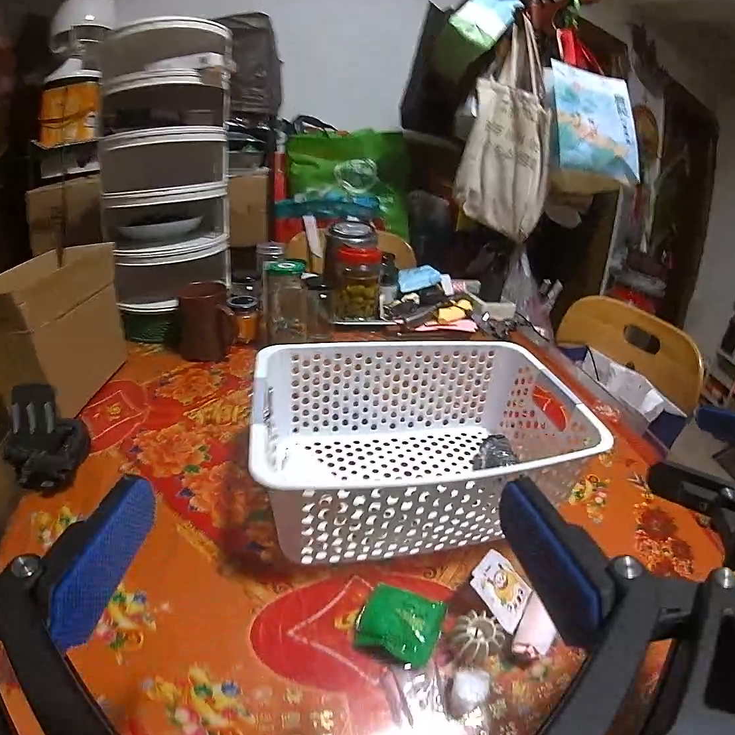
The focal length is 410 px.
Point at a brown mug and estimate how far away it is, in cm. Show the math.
Location: (201, 332)
Edges: (205, 281), (205, 361)
Apparent size = 361 - 281 = 80 px
Physical size: about 12.9 cm
Depth = focal length * physical size / apparent size = 410 * 12.9 / 80 = 66.1 cm
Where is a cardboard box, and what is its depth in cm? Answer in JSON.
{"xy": [52, 327], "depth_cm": 42.2}
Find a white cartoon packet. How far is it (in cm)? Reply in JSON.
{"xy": [500, 592], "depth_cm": 26.3}
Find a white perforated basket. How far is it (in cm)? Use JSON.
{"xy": [596, 446], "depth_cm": 27.9}
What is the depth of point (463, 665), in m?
0.23
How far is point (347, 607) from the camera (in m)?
0.29
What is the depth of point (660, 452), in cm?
44.7
